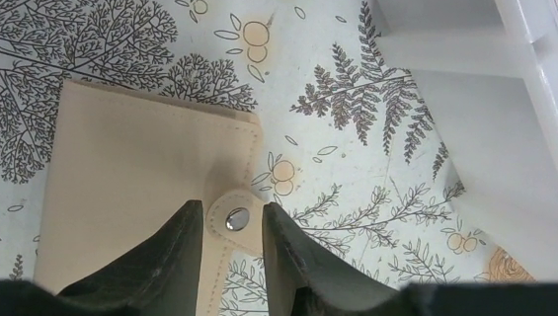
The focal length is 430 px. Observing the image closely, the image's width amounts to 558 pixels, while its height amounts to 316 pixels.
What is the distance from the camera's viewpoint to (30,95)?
150 millimetres

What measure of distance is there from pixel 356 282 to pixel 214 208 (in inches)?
3.64

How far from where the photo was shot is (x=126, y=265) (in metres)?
0.085

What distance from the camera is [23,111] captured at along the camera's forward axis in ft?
0.495

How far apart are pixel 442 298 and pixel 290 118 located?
155 mm

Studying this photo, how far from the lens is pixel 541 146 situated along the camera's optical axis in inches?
5.62

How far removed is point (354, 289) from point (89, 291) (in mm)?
46

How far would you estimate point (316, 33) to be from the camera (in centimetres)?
18.0

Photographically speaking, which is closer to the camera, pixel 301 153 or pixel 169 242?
pixel 169 242

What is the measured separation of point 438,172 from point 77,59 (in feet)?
0.565

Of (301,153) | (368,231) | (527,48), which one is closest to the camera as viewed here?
(527,48)

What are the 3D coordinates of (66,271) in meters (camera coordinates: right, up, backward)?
(-0.085, -0.045, -0.161)

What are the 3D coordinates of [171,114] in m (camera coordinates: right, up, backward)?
(-0.041, 0.016, -0.157)

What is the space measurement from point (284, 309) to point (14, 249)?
13.2 cm

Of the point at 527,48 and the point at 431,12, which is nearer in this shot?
the point at 527,48

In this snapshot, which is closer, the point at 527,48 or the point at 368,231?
the point at 527,48

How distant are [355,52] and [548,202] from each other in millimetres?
92

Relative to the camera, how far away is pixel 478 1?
0.130 meters

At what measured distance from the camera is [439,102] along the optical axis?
18.8 centimetres

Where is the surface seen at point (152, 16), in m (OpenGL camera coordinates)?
(-0.048, 0.054, -0.158)

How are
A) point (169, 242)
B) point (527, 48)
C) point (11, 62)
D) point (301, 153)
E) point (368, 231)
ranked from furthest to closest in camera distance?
point (368, 231), point (301, 153), point (11, 62), point (527, 48), point (169, 242)

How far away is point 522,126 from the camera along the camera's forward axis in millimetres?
145

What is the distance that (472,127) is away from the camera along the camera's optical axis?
176mm
